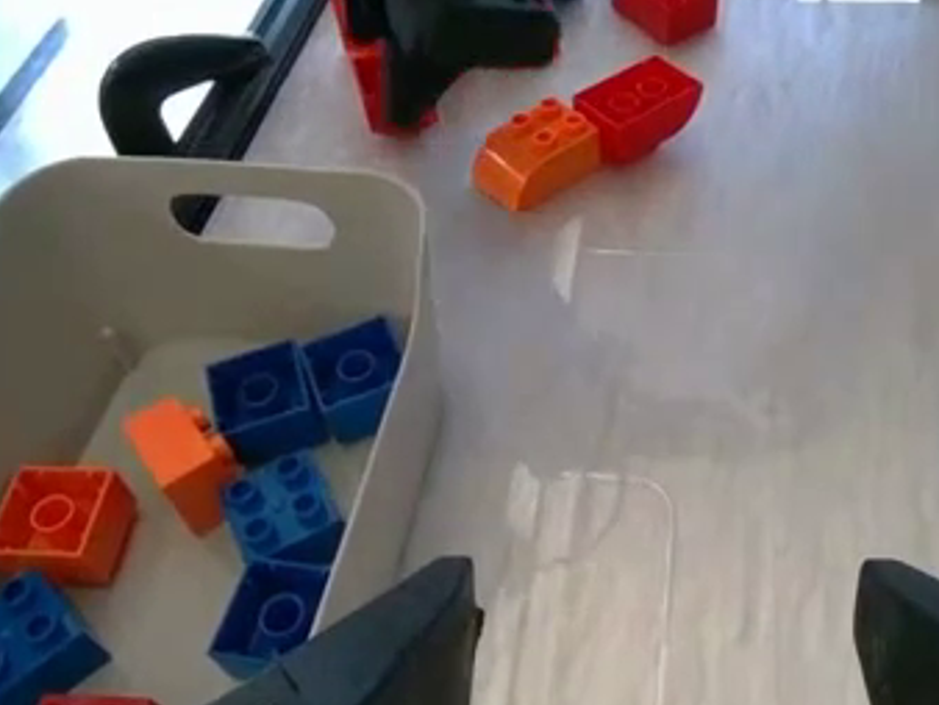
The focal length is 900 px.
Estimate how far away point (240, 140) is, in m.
0.420
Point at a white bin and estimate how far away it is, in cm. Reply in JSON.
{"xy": [81, 315], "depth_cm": 31.2}
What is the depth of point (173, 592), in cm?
28.4
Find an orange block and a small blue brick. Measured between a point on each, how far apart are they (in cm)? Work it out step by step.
Orange block: at (543, 148), depth: about 37.1 cm
Small blue brick: at (18, 648), depth: about 25.4 cm
Difference across the image: about 23.4 cm
Depth difference = 37.1 - 25.4 = 11.7 cm
Straight-line distance = sqrt(difference across the image^2 + depth difference^2) = sqrt(23.4^2 + 11.7^2) = 26.2 cm
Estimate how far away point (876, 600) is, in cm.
10.0
